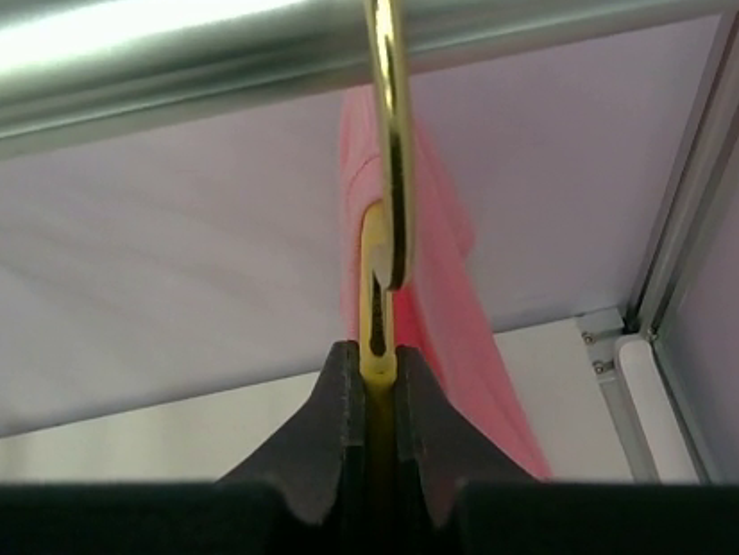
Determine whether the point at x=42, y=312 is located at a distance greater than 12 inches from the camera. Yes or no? Yes
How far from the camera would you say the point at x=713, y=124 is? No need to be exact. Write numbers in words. Seventeen inches
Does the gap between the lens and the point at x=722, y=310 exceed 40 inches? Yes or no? No
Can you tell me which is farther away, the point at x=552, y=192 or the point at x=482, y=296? The point at x=482, y=296
